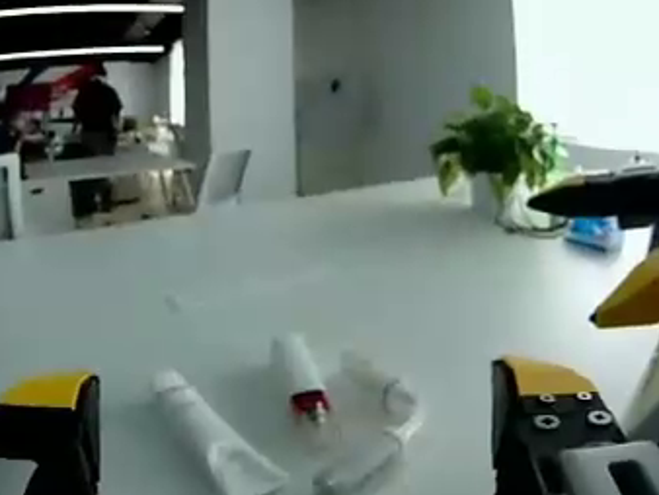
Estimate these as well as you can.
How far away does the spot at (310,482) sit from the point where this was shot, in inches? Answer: Approx. 12.5 in.
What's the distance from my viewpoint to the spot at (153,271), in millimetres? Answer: Approx. 767 mm.
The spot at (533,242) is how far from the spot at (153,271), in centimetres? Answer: Approx. 83.6 cm.
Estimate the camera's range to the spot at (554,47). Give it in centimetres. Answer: Approx. 207.9 cm.
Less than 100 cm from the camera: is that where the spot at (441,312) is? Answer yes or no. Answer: Yes.
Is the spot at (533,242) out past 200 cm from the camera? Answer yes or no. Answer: No.
